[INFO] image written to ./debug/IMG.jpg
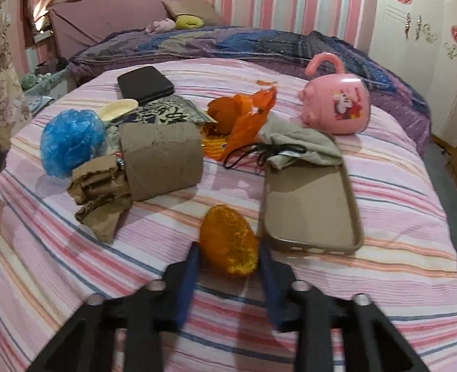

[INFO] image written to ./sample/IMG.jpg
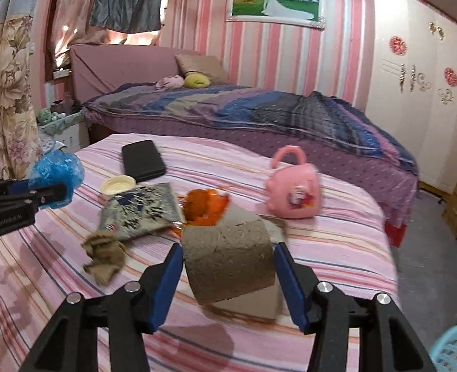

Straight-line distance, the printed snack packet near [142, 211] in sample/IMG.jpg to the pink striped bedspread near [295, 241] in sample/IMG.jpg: 19.7 cm.
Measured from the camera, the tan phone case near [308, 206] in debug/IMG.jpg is 14.9 cm away.
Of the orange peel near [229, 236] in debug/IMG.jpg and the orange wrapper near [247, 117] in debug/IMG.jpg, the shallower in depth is the orange peel.
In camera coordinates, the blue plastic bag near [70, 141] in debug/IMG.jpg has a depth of 14.7 cm.
